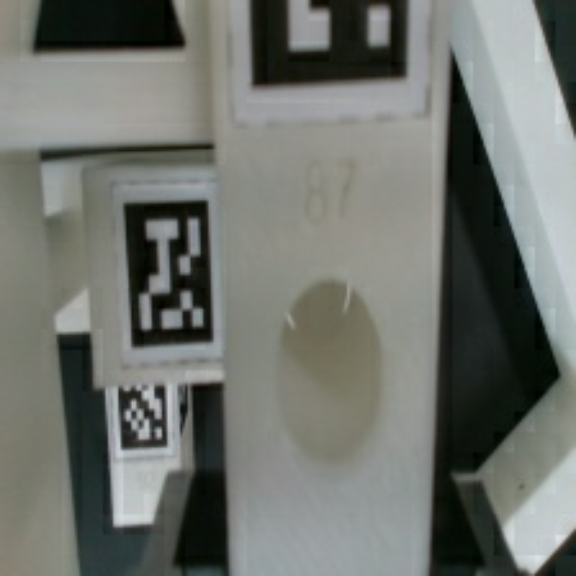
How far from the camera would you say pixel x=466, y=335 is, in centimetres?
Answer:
20.5 cm
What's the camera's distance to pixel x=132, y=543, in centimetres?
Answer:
21.3 cm
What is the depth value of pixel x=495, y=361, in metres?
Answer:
0.206 m
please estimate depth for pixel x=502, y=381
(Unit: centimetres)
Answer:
20.7 cm
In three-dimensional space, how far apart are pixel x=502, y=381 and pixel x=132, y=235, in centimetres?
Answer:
18.6 cm
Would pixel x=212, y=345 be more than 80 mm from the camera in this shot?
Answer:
yes
